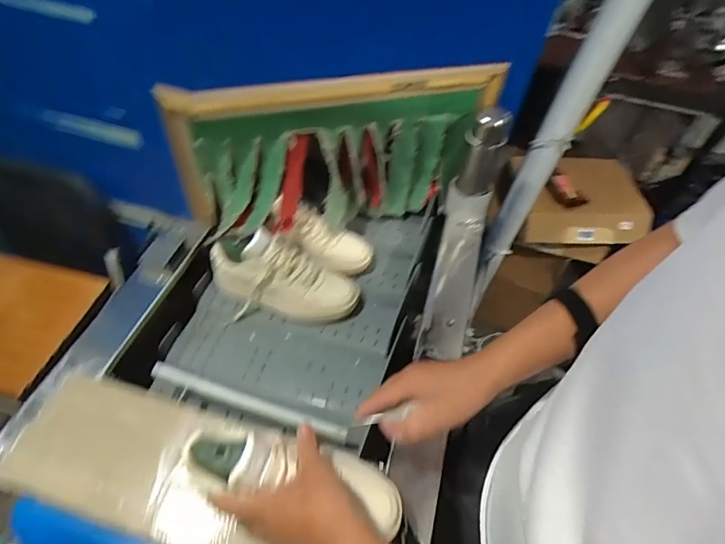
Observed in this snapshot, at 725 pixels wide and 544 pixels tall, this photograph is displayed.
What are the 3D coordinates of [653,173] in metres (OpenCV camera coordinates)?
(1.315, -0.446, 1.952)

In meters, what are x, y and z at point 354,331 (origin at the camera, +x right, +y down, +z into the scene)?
(-0.015, 0.108, 0.777)

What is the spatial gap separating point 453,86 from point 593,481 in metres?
0.655

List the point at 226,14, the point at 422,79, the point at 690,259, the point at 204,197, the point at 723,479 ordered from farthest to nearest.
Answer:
1. the point at 204,197
2. the point at 422,79
3. the point at 226,14
4. the point at 690,259
5. the point at 723,479

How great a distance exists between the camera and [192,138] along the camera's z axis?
2.267 feet

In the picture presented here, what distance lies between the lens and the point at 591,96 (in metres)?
0.830

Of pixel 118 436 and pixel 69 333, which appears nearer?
pixel 118 436

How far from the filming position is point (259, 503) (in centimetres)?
44.5

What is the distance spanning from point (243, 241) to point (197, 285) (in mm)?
131

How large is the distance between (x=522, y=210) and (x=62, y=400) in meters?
0.984

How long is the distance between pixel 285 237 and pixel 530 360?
0.469 meters

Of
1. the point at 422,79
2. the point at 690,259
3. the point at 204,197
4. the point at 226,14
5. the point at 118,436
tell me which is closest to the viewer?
the point at 690,259

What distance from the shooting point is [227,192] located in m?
0.795

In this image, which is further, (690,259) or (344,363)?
(344,363)

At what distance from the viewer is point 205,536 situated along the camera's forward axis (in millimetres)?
538

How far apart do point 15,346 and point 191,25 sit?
684mm

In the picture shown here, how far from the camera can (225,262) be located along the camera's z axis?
2.528 feet

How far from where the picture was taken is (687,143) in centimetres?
165.9

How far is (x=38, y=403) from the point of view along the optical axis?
0.614 m

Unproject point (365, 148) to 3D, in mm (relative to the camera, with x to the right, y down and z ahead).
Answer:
(6, -233, 817)

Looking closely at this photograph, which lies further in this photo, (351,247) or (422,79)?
(351,247)

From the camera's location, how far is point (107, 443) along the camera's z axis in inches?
23.92

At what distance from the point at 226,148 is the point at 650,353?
2.139ft
